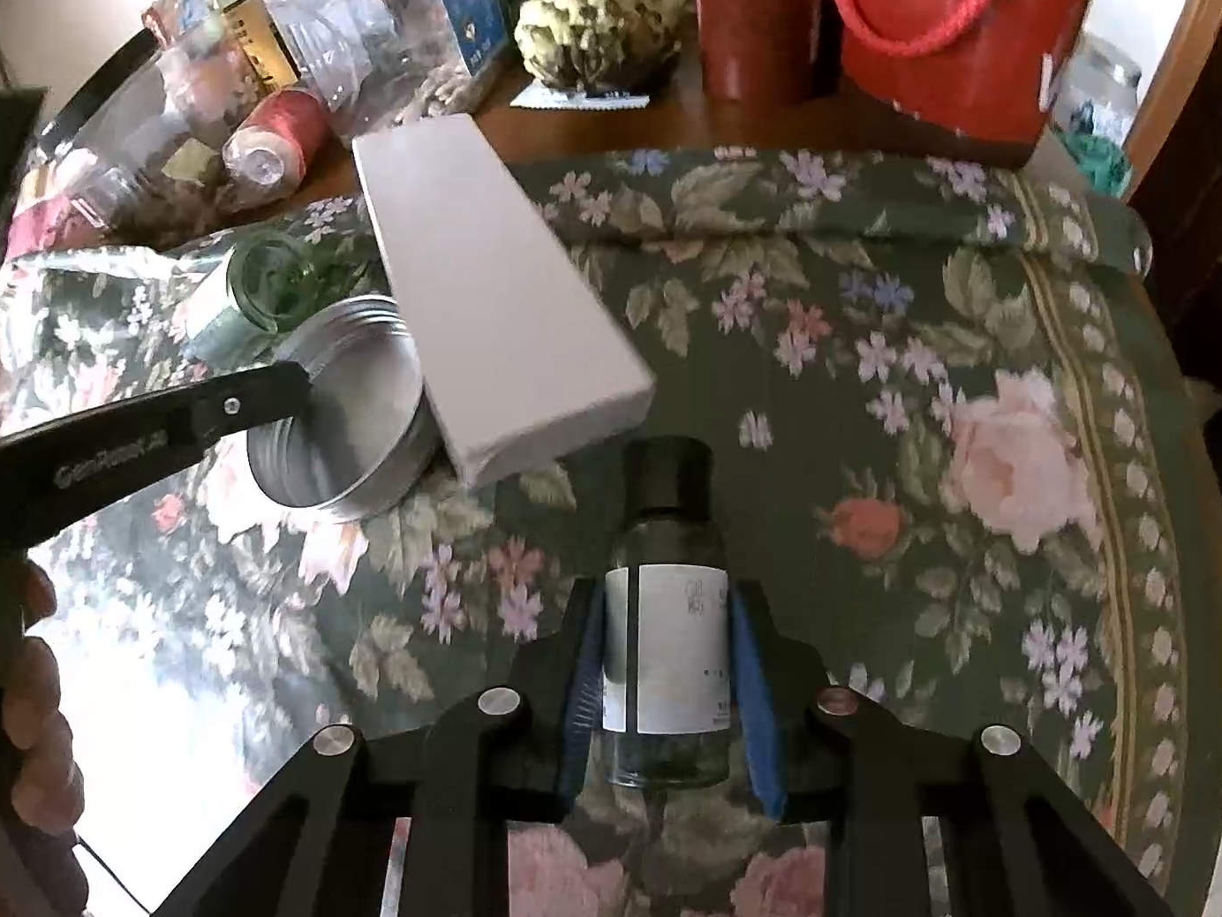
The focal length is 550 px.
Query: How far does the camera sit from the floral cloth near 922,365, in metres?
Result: 0.142 m.
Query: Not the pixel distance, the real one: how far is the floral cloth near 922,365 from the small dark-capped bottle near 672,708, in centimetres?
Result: 11.4 cm.
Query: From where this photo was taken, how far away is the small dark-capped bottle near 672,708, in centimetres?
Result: 9.9 cm.
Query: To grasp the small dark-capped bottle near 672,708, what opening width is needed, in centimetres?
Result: 2.5 cm.
